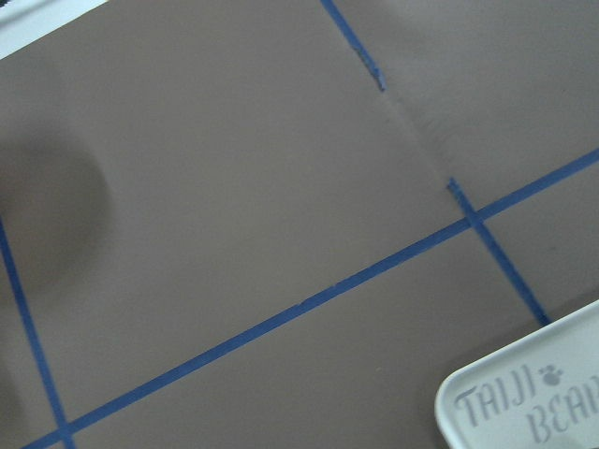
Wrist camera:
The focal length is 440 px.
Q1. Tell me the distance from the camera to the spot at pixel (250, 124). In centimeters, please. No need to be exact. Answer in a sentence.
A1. I'd estimate 42 centimeters.

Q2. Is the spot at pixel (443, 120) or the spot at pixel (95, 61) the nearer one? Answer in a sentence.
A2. The spot at pixel (443, 120) is in front.

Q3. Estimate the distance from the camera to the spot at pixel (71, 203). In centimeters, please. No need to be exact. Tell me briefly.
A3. Approximately 43 centimeters.

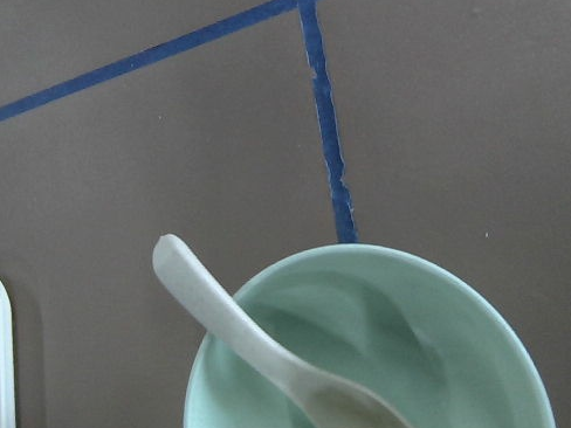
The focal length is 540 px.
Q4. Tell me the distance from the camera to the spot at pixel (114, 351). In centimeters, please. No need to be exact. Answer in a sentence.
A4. I'd estimate 31 centimeters.

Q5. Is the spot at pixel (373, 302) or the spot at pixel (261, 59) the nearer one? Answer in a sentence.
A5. The spot at pixel (373, 302) is in front.

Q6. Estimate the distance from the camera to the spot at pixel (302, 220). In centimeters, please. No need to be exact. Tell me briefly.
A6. Approximately 27 centimeters.

